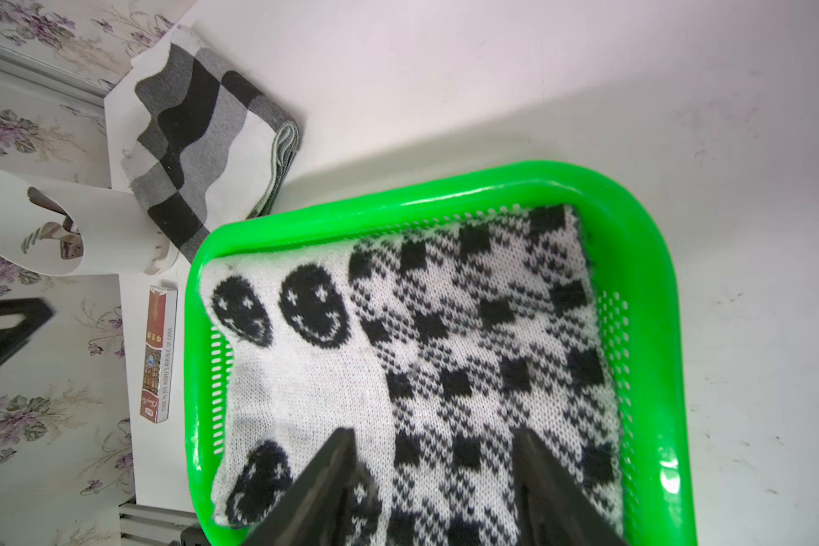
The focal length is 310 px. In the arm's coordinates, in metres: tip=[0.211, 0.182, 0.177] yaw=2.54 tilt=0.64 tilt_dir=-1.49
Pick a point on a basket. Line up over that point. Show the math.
Basket: at (651, 282)
Where the gripper would land: (498, 364)
Gap right in the image ≈ 0.073 m
Gap up in the image ≈ 0.047 m
Image right, in the arm's axes = (cos(yaw), sin(yaw)) = (cos(2.54), sin(2.54)) = (-0.824, 0.566)
Image up, in the arm's axes = (-sin(yaw), cos(yaw)) = (-0.566, -0.824)
Move = gap right × image right + gap up × image up = 0.073 × (-0.824, 0.566) + 0.047 × (-0.566, -0.824) = (-0.087, 0.003) m
Goal = tip + move = (0.211, 0.182) + (-0.087, 0.003) = (0.124, 0.185) m
Distance to move = √((-0.087)² + 0.003²) = 0.087 m
Lined up already (within 0.02 m)? 0.087 ≥ 0.02, so no
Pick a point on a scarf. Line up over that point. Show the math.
Scarf: at (414, 353)
Where the gripper would land: (498, 364)
Gap right in the image ≈ -0.051 m
Gap up in the image ≈ 0.002 m
Image right, in the arm's axes = (cos(yaw), sin(yaw)) = (cos(2.54), sin(2.54)) = (-0.824, 0.566)
Image up, in the arm's axes = (-sin(yaw), cos(yaw)) = (-0.566, -0.824)
Move = gap right × image right + gap up × image up = -0.051 × (-0.824, 0.566) + 0.002 × (-0.566, -0.824) = (0.041, -0.031) m
Goal = tip + move = (0.211, 0.182) + (0.041, -0.031) = (0.252, 0.151) m
Distance to move = √(0.041² + (-0.031)²) = 0.051 m
Lined up already (within 0.02 m)? 0.051 ≥ 0.02, so no
